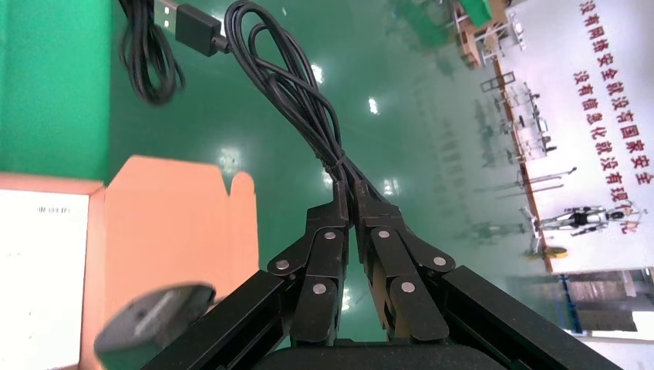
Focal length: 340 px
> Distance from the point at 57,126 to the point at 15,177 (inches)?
roughly 3.4 in
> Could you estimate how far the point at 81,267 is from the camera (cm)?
roughly 42.3 cm
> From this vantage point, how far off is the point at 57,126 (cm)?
roughly 43.4 cm
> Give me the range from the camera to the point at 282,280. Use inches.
roughly 3.7 in
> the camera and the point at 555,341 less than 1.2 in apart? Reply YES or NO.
NO
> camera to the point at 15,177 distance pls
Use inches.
roughly 15.1 in
